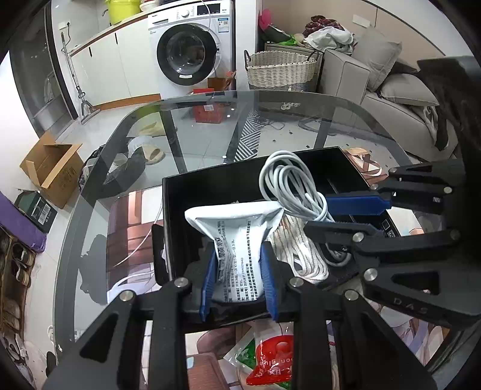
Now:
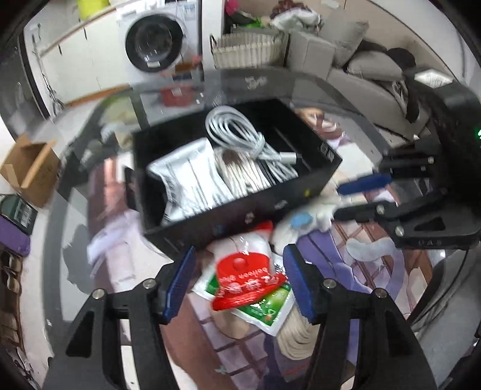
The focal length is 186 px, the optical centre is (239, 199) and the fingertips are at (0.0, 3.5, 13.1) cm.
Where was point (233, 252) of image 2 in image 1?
[277, 335]
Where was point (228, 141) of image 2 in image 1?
[285, 204]
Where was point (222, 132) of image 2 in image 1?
[281, 191]
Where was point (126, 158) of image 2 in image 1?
[155, 199]
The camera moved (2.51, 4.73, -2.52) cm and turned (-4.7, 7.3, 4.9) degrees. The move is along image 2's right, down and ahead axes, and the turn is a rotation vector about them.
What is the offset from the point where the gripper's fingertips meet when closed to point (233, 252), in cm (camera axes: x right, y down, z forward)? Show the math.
In image 1: (277, 335)
Lens distortion: too large to triangulate
Depth by eye ≈ 14.6 cm
Right of the camera = (x − centre x) × depth ÷ focal length = (233 − 239) × 14.6 ÷ 186 = -0.5 cm
Down from the camera = (y − centre y) × depth ÷ focal length = (252 − 199) × 14.6 ÷ 186 = 4.2 cm
From the fingertips = (right, down, depth) − fingertips = (-0.5, 4.2, 14.6) − (0.0, 3.5, 13.1) = (-0.5, 0.7, 1.5) cm
Is that point where the fingertips would close? maybe
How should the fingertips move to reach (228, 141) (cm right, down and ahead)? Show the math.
In image 1: (285, 204)
Lens distortion: small
With the camera's turn undone = (285, 204) rotated by (4.7, -7.3, -4.9) degrees = (260, 186)
Disparity in y = 186 − 141 = 45 px
Pixels from centre = 186 − 199 = -13 px
Depth = (focal length × move down − pixels from centre × move ahead) ÷ disparity = (186 × 4.73 − (-13) × (-2.52)) ÷ 45 = (879.78 − 32.76) ÷ 45 = 847.02 ÷ 45 = 18.8 cm
Right of the camera ≈ -1.2 cm
Down from the camera ≈ -6.1 cm
From the fingertips = (right, down, depth) − fingertips = (-1.2, -6.1, 18.8) − (0.0, 3.5, 13.1) = (-1.2, -9.6, 5.7) cm
Is that point where the fingertips would close? no
